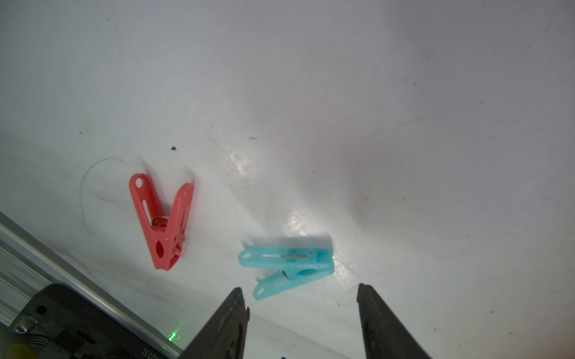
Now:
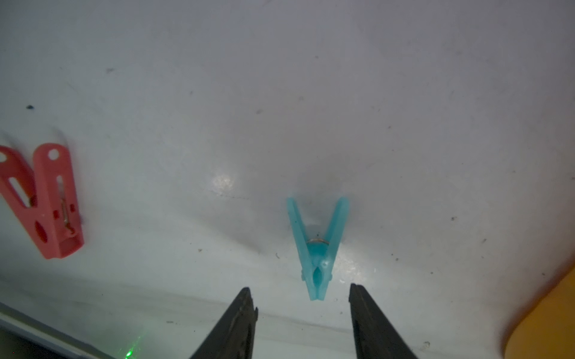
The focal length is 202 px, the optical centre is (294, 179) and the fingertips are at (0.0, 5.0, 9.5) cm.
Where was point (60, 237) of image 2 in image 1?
[171, 255]
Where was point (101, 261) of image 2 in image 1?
[190, 273]
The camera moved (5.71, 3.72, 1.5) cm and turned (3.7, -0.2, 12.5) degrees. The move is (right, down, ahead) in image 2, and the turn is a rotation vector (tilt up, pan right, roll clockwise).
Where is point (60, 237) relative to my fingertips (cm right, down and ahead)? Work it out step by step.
In image 1: (171, 255)
Lens distortion: small
Corrected for the turn = (171, 255) rotated by (-3.7, 0.2, -12.5) degrees = (189, 296)
Shift in x = 189 - 60 = 129 px
Pixels from centre = 189 - 294 = -105 px
Depth = (focal length * move right - pixels from centre * move ahead) / shift = (202 * 5.71 - (-105) * 1.5) / 129 = (1153.42 - (-157.5)) / 129 = 1310.92 / 129 = 10.2 cm
Right of the camera ≈ -11.9 cm
Down from the camera ≈ 2.7 cm
From the fingertips = (right, down, depth) - fingertips = (-11.9, 2.7, 10.2) - (0.0, 5.0, 9.5) = (-11.9, -2.3, 0.7) cm
Between the fingers? no
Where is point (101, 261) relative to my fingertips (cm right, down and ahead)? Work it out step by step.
In image 1: (190, 273)
Lens distortion: small
Corrected for the turn = (190, 273) rotated by (-3.7, 0.2, -12.5) degrees = (212, 310)
Shift in x = 212 - 101 = 111 px
Pixels from centre = 212 - 294 = -82 px
Depth = (focal length * move right - pixels from centre * move ahead) / shift = (202 * 5.71 - (-82) * 1.5) / 111 = (1153.42 - (-123)) / 111 = 1276.42 / 111 = 11.5 cm
Right of the camera ≈ -11.0 cm
Down from the camera ≈ 4.4 cm
From the fingertips = (right, down, depth) - fingertips = (-11.0, 4.4, 11.5) - (0.0, 5.0, 9.5) = (-11.0, -0.6, 2.0) cm
Between the fingers? no
